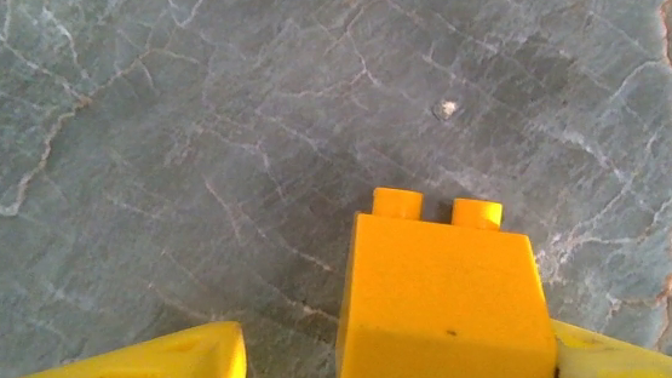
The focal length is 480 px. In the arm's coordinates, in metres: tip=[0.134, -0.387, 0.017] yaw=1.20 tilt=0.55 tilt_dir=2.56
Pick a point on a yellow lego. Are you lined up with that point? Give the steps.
Yellow lego: at (444, 328)
Where the gripper would land: (374, 343)
Gap right in the image ≈ 0.009 m
Gap up in the image ≈ 0.008 m
Image right, in the arm's axes = (cos(yaw), sin(yaw)) = (cos(1.20), sin(1.20)) = (0.362, 0.932)
Image up, in the arm's axes = (-sin(yaw), cos(yaw)) = (-0.932, 0.362)
Move = gap right · image right + gap up · image up = 0.009 · (0.362, 0.932) + 0.008 · (-0.932, 0.362) = (-0.004, 0.011) m
Target = tip + move = (0.134, -0.387) + (-0.004, 0.011) = (0.130, -0.376) m
Length of the move = √((-0.004)² + 0.011²) = 0.012 m
Lined up (within 0.02 m)? 0.012 < 0.02, so yes
